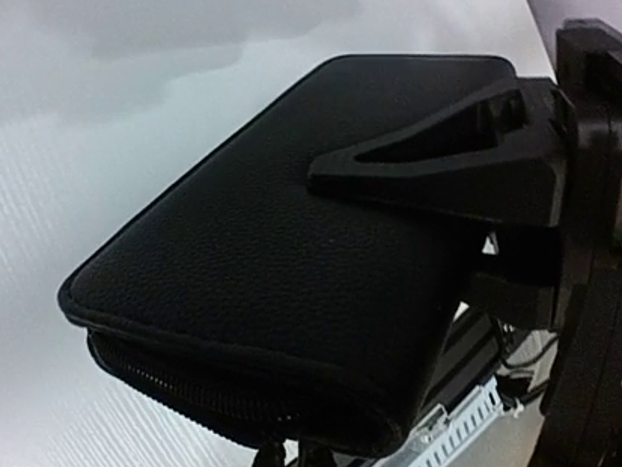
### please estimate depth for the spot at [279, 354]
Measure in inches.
Approx. 4.3 inches.

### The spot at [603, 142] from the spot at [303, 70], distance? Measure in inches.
Approx. 11.4 inches.

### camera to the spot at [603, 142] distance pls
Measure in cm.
Approx. 10.7 centimeters.

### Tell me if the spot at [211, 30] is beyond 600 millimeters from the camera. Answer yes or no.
No.

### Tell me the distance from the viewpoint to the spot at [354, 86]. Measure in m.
Approx. 0.203 meters.

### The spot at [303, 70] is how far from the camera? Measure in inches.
Approx. 14.4 inches.

